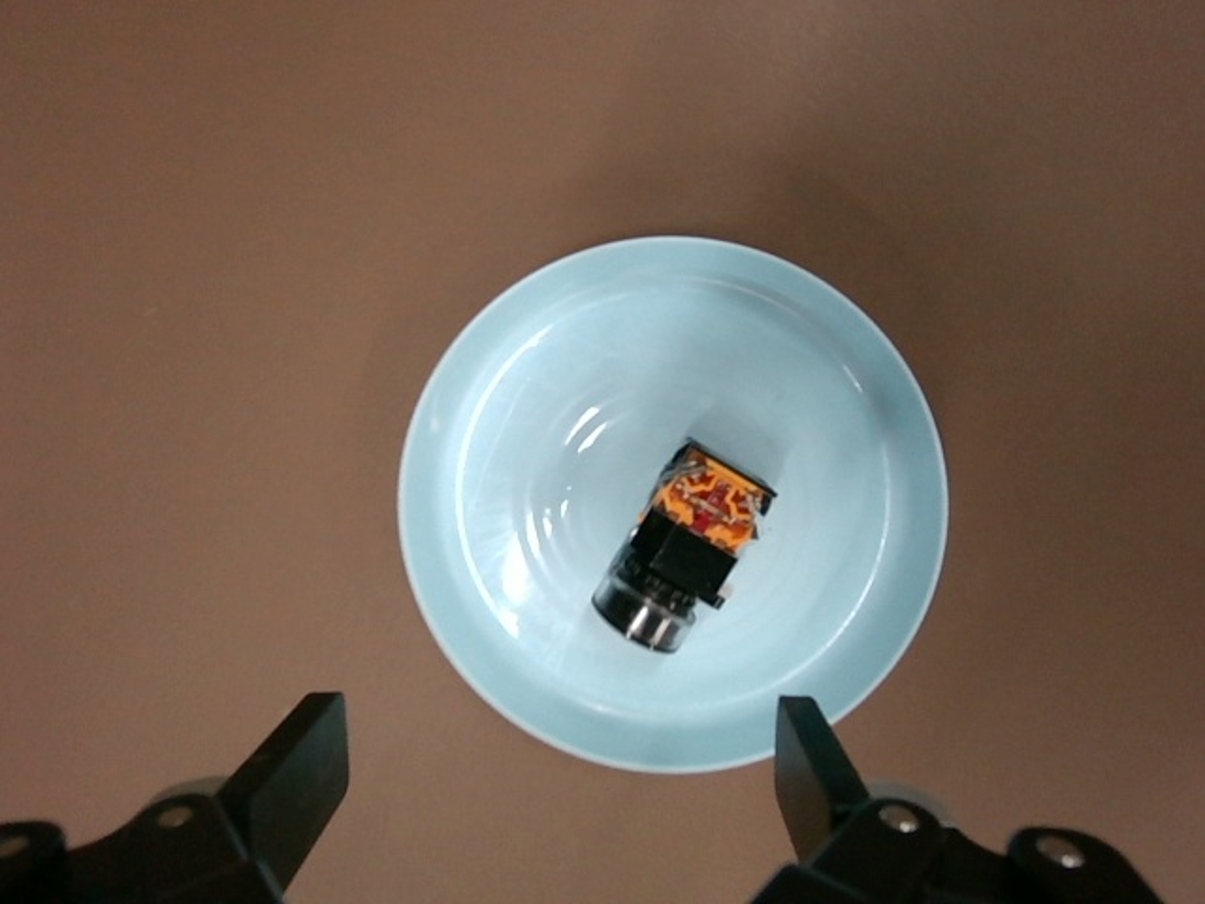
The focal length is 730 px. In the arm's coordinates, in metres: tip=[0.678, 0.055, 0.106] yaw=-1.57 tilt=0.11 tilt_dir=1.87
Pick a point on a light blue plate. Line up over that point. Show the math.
Light blue plate: at (633, 347)
Going straight down, the gripper lands at: (602, 618)
Offset right in the picture ≈ 0.010 m
Offset up in the picture ≈ 0.090 m
Picture right, in the arm's axes = (cos(yaw), sin(yaw)) = (cos(-1.57), sin(-1.57)) = (0.001, -1.000)
Picture up, in the arm's axes = (-sin(yaw), cos(yaw)) = (1.000, 0.001)
Move = offset right × picture right + offset up × picture up = 0.010 × (0.001, -1.000) + 0.090 × (1.000, 0.001) = (0.090, -0.010) m
Goal = tip + move = (0.678, 0.055) + (0.090, -0.010) = (0.768, 0.045) m
Length of the move = √(0.090² + (-0.010)²) = 0.091 m
Lined up before the move (within 0.02 m)? 0.091 ≥ 0.02, so no
